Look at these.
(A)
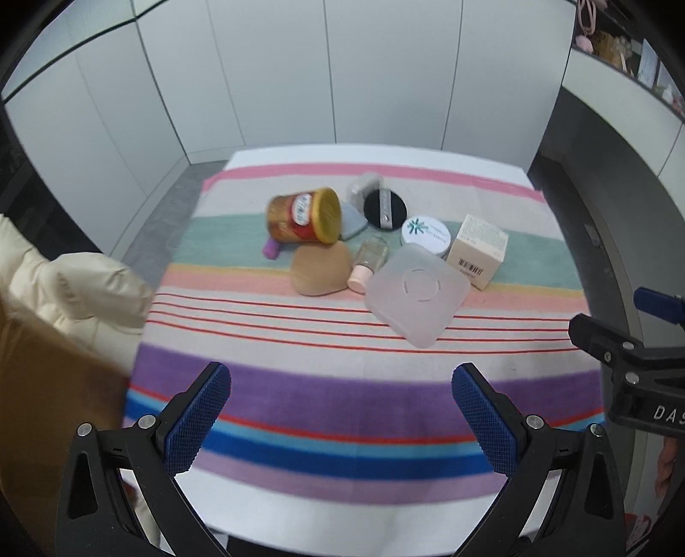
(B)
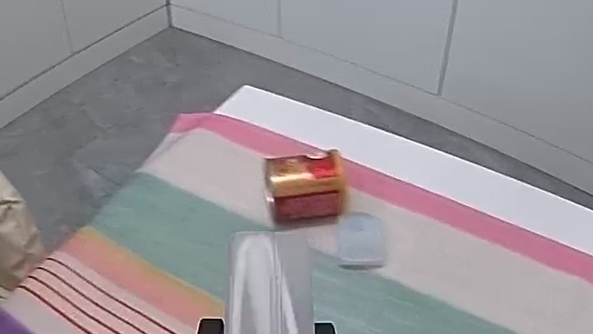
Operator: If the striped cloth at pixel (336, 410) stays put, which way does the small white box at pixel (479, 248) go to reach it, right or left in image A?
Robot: Left.
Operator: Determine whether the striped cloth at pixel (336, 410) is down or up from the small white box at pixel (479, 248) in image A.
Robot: Down.
